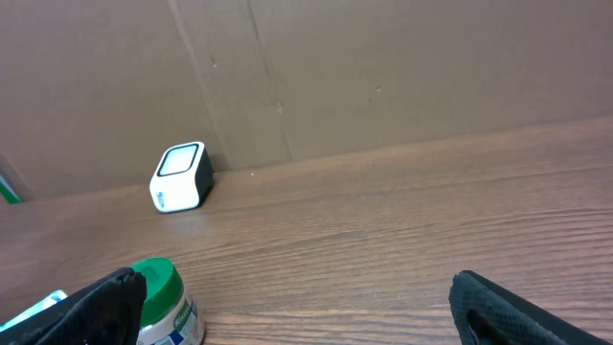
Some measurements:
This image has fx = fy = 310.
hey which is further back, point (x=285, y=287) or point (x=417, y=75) Point (x=417, y=75).
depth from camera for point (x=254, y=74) 59.1 cm.
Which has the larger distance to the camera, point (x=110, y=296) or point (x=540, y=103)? Point (x=540, y=103).
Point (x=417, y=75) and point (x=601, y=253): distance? 36.2 cm.
